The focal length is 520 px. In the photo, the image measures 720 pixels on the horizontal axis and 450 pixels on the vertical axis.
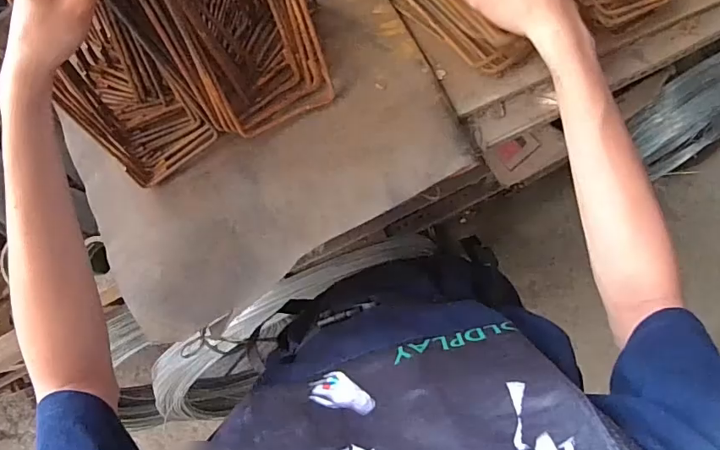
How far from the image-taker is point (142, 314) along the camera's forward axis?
0.481m

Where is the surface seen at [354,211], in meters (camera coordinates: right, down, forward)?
(-0.005, -0.012, 0.462)

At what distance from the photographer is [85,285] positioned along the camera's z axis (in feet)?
1.133

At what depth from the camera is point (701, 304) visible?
1.409 metres

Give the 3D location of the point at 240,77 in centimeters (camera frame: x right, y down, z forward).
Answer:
(-11.2, -13.9, 46.9)

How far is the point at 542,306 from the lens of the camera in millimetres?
1424

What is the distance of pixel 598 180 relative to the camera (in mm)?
369

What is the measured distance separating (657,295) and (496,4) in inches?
10.22

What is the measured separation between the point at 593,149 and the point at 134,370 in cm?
157.8

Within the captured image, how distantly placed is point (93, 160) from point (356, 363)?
0.354 m

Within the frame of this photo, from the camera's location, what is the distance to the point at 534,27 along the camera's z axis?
360 millimetres

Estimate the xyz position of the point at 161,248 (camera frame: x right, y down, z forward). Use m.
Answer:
(-0.190, 0.025, 0.478)

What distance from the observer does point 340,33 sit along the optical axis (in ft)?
1.636

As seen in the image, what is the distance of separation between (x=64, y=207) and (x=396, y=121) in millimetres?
291

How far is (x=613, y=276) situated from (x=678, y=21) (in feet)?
1.109

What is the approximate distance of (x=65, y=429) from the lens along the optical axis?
280 millimetres

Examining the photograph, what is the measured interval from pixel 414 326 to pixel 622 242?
174mm

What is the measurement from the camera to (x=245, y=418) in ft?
1.115
